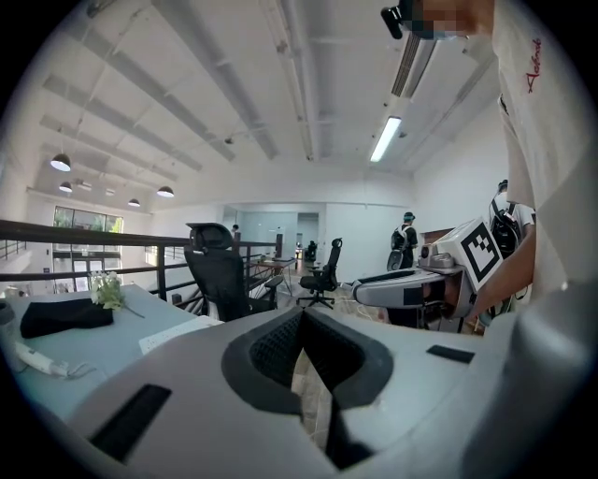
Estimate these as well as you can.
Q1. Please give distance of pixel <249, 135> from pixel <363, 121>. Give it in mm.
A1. 2484mm.

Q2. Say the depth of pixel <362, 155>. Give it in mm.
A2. 3370mm.

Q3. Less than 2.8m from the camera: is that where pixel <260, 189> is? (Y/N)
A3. N.

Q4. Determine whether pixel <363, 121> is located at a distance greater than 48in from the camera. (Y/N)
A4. Y.

